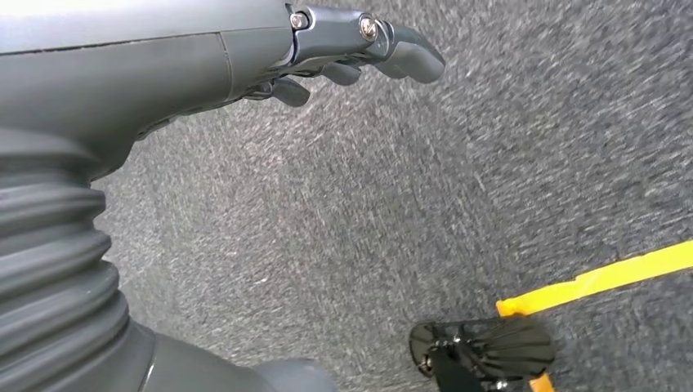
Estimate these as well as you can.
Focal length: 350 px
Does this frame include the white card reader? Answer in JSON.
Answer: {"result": false}
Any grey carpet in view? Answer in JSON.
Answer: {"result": true}
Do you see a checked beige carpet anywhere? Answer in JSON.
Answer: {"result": false}
